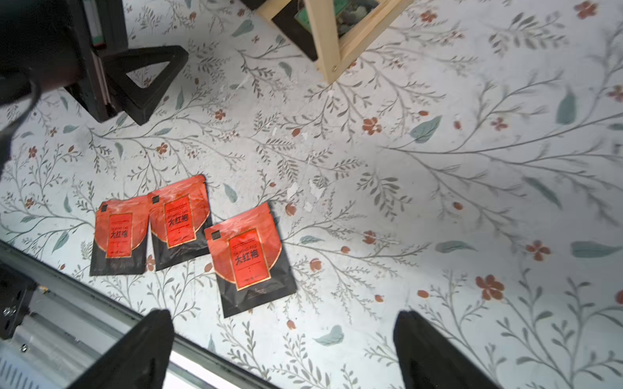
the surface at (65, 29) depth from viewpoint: 13.3 centimeters
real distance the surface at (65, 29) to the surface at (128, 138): 23.2 centimeters
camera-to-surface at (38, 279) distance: 33.2 centimeters
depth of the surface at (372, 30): 27.3 centimeters
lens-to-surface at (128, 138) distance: 33.7 centimeters
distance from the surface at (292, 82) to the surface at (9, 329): 46.3 centimeters
